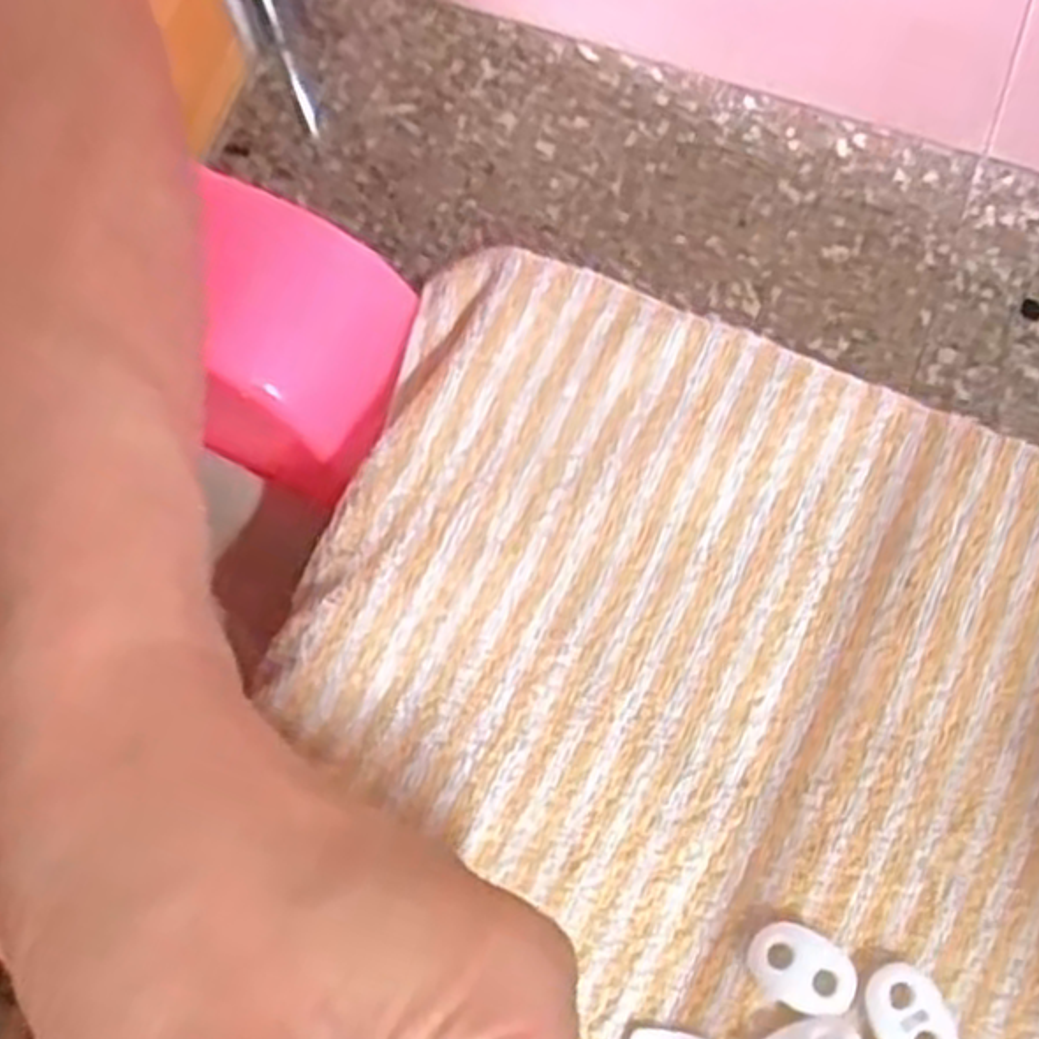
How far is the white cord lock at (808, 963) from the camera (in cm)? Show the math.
Endpoints: (747, 968), (855, 968)
Real span ≈ 2.2 cm
Span in pixels = 855 - 747 = 108 px
Focal length ≈ 1270 px
Depth = focal length * real span / span in pixels = 1270 * 2.2 / 108 = 25.9 cm
